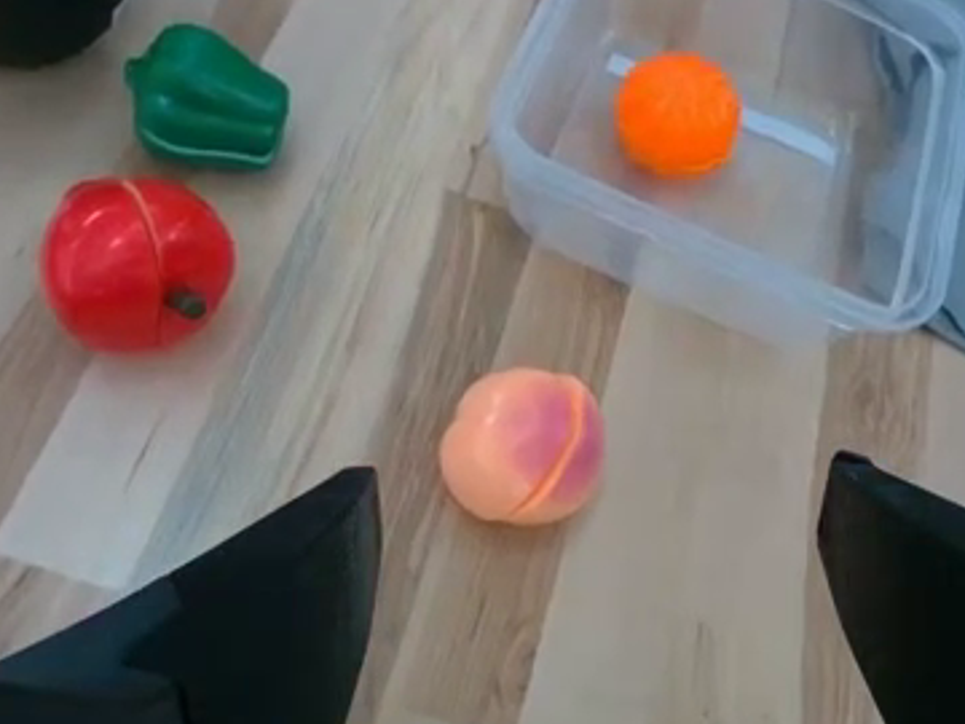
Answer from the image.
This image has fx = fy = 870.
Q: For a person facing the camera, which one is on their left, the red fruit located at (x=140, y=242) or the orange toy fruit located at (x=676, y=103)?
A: the orange toy fruit
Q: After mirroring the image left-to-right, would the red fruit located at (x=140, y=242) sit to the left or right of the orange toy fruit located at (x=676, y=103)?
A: right
